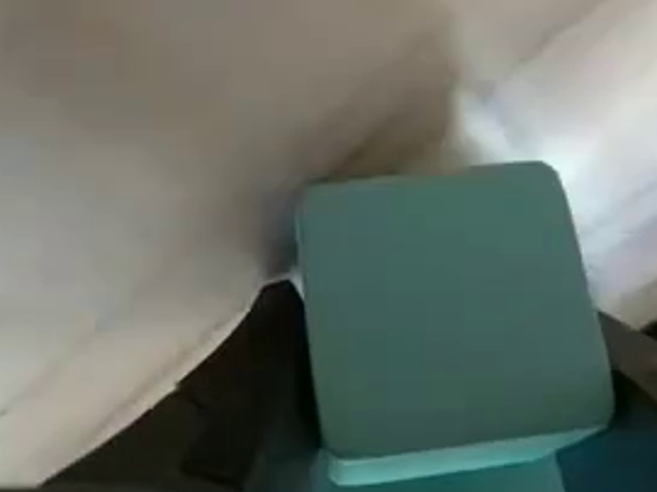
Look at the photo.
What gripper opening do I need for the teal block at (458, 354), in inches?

1.2 inches

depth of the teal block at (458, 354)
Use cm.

8.3 centimeters

